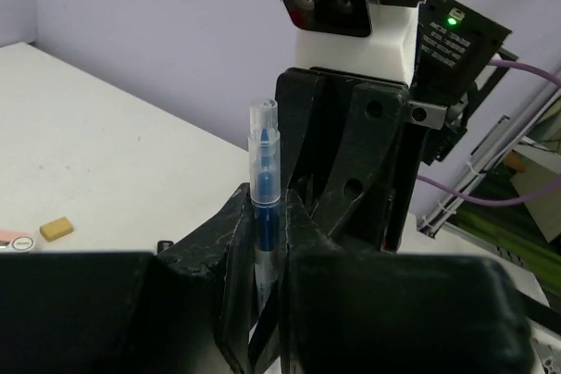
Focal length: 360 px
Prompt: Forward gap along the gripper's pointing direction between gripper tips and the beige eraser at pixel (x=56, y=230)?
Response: ~14.1cm.

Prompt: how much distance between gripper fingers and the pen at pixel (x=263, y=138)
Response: ~4.5cm.

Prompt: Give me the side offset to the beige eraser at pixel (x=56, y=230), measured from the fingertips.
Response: Left: 29.5cm.

